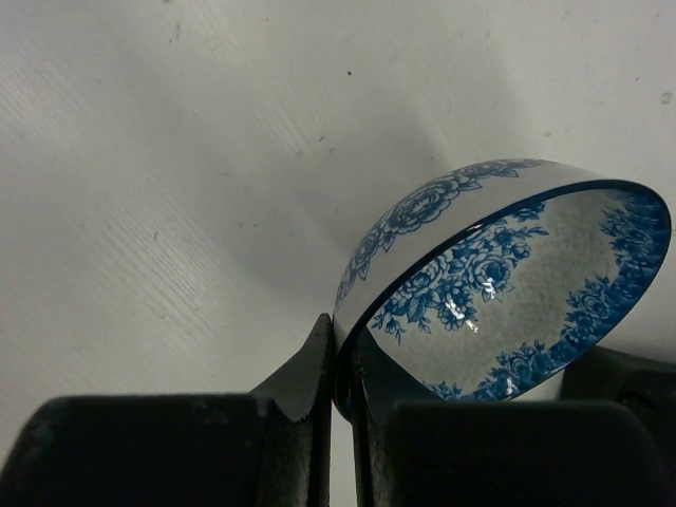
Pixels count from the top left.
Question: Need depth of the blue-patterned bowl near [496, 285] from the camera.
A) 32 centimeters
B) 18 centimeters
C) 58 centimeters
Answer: B)

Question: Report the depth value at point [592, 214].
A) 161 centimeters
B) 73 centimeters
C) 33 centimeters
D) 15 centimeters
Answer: D)

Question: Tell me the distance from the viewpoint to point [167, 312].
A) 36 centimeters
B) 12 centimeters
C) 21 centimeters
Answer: C)

